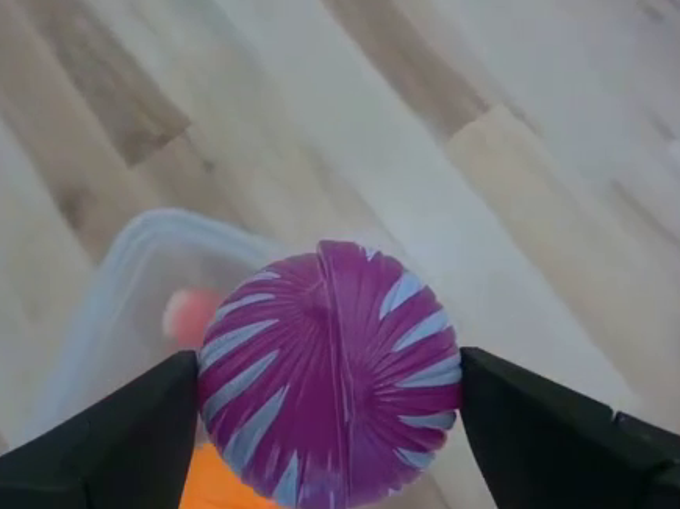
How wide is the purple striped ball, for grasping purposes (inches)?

Roughly 2.0 inches.

